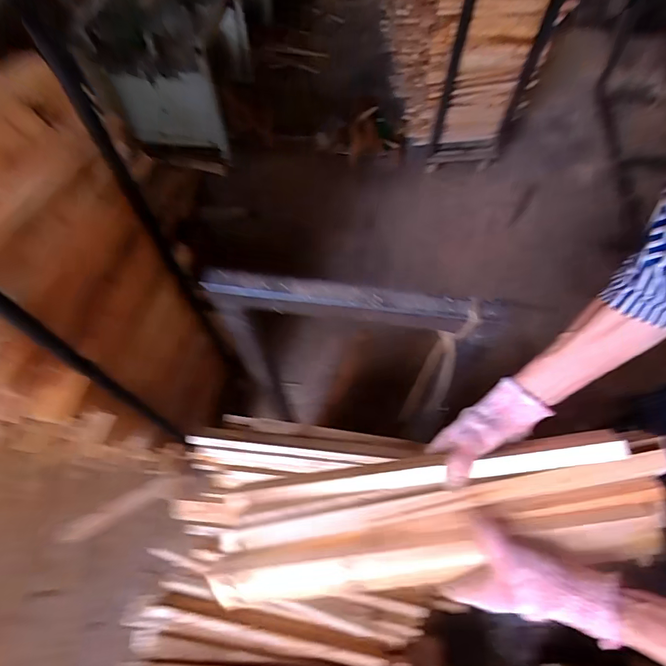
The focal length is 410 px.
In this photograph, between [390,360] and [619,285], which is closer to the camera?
[619,285]

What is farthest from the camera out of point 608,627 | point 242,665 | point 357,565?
point 242,665

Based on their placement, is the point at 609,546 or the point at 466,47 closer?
the point at 609,546

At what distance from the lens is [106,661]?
1.41m

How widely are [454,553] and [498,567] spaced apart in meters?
0.06

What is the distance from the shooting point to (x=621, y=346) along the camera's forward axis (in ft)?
1.36

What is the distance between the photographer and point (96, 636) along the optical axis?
1.44 meters

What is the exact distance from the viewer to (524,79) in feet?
6.27

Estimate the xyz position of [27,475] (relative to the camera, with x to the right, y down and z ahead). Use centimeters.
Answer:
(-134.9, 62.9, 184.7)

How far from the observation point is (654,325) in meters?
0.40

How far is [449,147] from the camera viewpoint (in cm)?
236.0

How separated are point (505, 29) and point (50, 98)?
1.86 metres

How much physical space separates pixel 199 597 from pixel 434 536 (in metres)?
0.68

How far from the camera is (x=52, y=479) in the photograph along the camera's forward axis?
1.95m

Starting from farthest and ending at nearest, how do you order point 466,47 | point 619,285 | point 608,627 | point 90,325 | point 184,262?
point 466,47, point 184,262, point 90,325, point 619,285, point 608,627

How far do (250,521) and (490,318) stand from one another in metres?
0.38

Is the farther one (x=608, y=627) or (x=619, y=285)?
(x=619, y=285)

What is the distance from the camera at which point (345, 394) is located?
77.21 inches

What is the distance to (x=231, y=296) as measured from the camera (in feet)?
1.70

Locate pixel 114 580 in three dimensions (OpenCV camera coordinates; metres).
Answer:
(-0.860, 0.973, 1.637)

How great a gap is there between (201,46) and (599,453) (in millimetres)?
2700

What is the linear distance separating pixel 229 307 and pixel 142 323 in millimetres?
746

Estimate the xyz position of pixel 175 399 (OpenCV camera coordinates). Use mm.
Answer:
(-504, 213, 1333)
